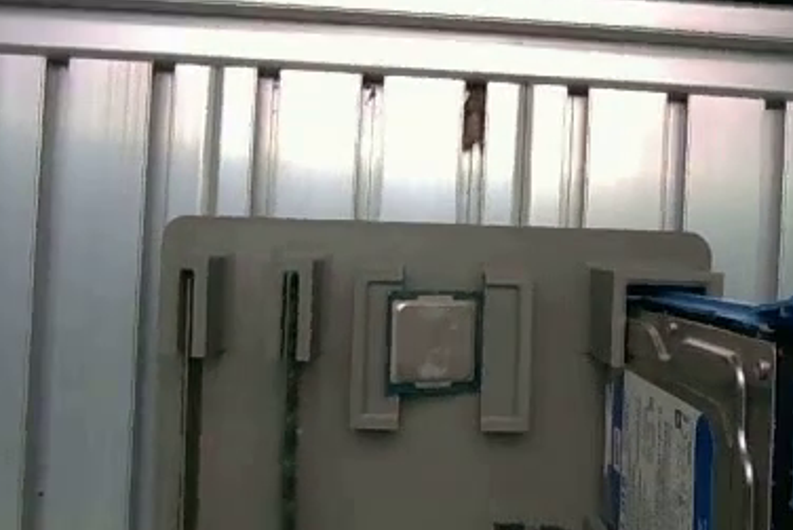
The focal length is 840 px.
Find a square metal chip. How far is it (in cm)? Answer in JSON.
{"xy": [435, 328], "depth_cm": 30.8}
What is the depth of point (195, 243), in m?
0.310
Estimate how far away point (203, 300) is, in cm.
29.0
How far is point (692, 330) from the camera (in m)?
0.225
